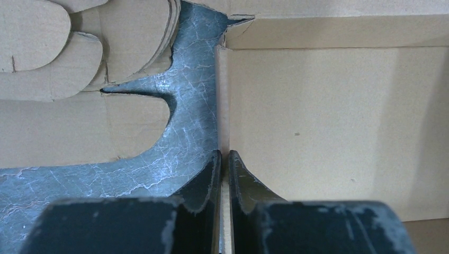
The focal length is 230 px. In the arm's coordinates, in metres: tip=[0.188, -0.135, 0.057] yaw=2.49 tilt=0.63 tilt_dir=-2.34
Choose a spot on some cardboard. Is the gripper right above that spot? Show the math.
Cardboard: at (35, 20)
Spot straight below the gripper: (220, 134)
Offset right in the image: about -0.113 m
Offset up in the image: about 0.084 m
Image right, in the arm's axes = (cos(yaw), sin(yaw)) = (cos(2.49), sin(2.49)) = (-0.795, 0.606)
Image up, in the arm's axes = (-sin(yaw), cos(yaw)) = (-0.606, -0.795)
Move = offset right * image right + offset up * image up = -0.113 * (-0.795, 0.606) + 0.084 * (-0.606, -0.795) = (0.039, -0.135) m
New position = tip + move = (0.188, -0.135) + (0.039, -0.135) = (0.227, -0.270) m
Length of the move = sqrt(0.039^2 + (-0.135)^2) = 0.141 m
Lined up (within 0.02 m)? 0.141 >= 0.02, so no
